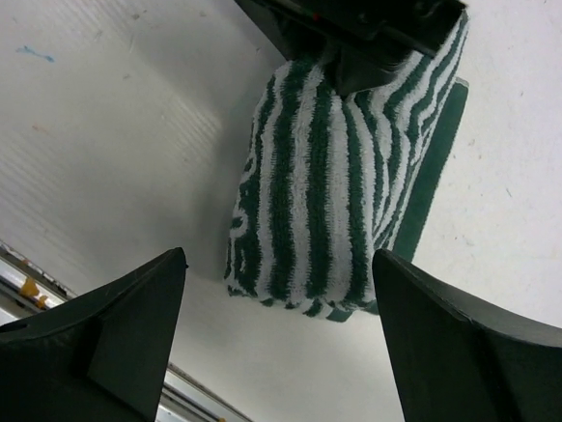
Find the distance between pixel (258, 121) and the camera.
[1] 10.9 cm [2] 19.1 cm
2
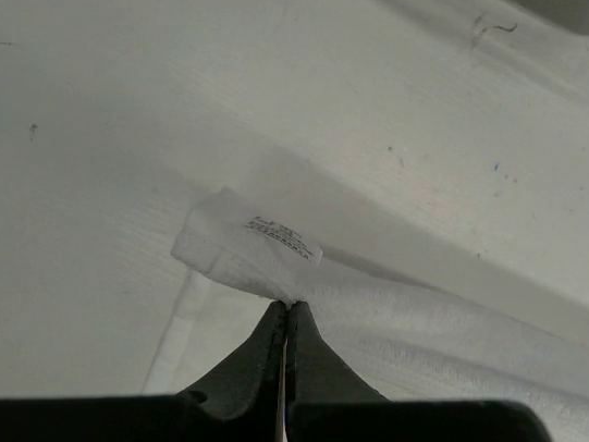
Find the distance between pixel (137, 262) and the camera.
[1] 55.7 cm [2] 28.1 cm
2
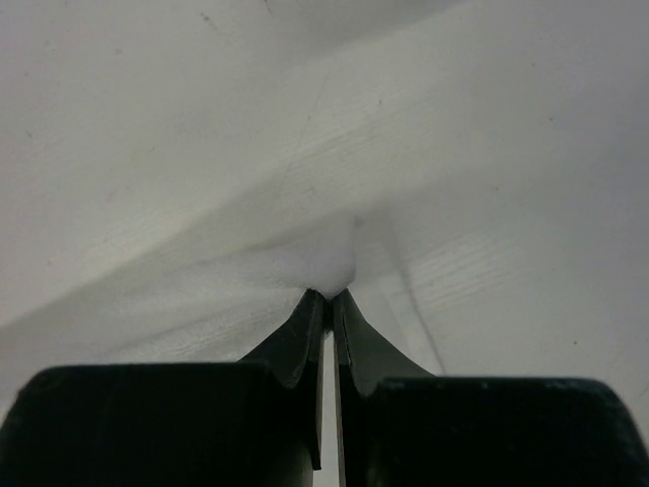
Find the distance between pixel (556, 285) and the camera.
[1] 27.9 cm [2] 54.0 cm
1
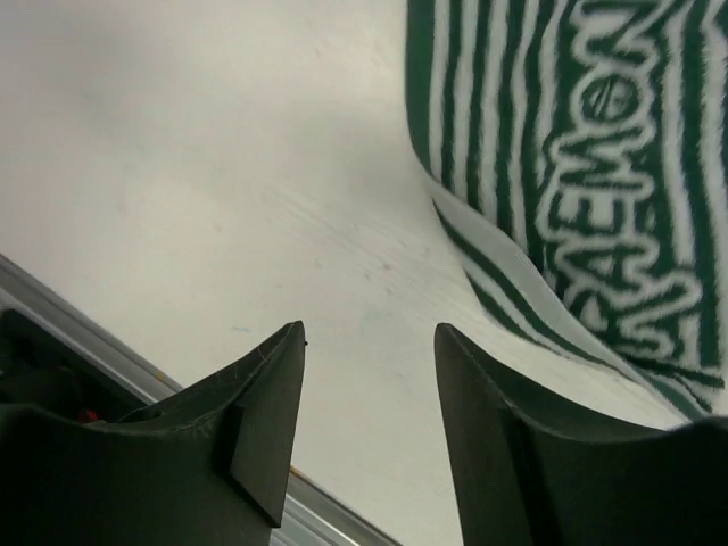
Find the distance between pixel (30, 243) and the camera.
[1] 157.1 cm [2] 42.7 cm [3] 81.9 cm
2
